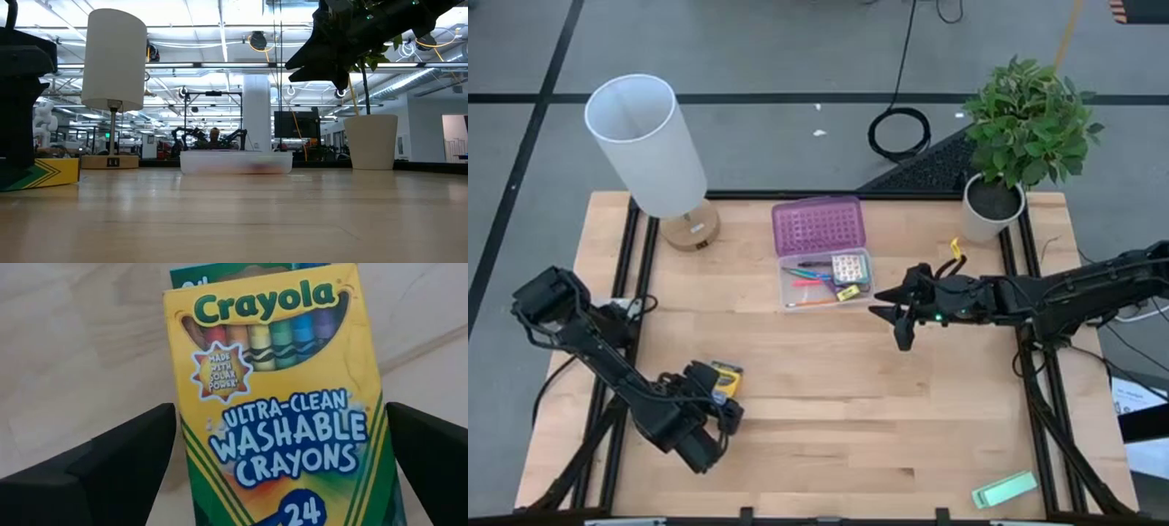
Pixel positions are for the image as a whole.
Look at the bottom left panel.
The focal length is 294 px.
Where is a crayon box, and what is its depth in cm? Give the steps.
Pixel: (275, 381)
Endpoints: (180, 415), (380, 382)
Apparent span = sqrt((380 - 180)^2 + (415 - 382)^2) = 203 px
Actual span: about 6.9 cm
Depth = focal length * actual span / apparent span = 294 * 6.9 / 203 = 10.0 cm
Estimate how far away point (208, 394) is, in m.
0.10
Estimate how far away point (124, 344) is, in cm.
12.6
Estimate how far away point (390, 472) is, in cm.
9.7
